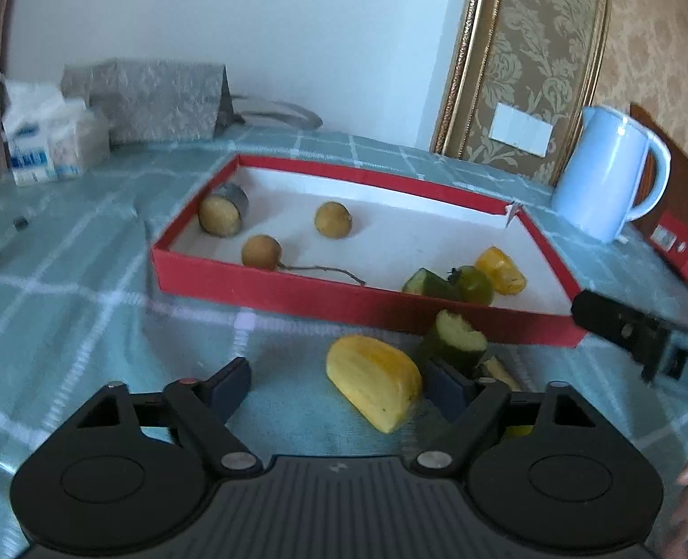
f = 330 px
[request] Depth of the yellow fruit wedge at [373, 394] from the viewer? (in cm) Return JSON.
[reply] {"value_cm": 13.6}
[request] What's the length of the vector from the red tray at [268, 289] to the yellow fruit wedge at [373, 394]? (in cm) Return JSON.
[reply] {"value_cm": 8.6}
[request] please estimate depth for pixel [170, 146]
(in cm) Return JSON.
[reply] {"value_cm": 40.7}
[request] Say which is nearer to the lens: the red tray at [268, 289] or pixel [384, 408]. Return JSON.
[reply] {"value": "pixel [384, 408]"}
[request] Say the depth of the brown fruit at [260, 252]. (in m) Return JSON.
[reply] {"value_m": 0.210}
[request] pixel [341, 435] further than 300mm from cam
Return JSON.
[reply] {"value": false}
